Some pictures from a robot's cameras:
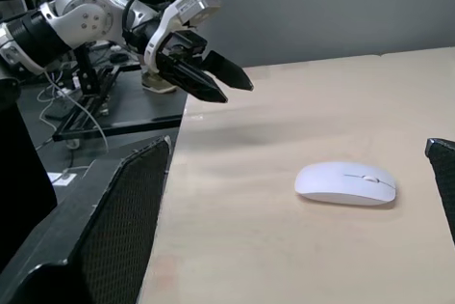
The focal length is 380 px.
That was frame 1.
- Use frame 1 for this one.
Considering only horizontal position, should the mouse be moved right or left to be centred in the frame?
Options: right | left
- left
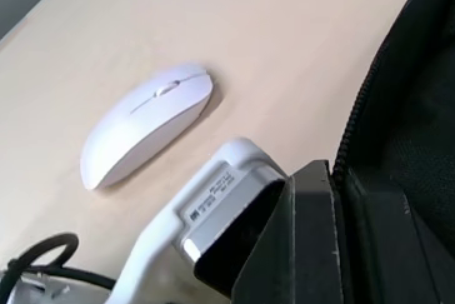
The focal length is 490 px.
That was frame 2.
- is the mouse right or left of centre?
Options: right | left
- left
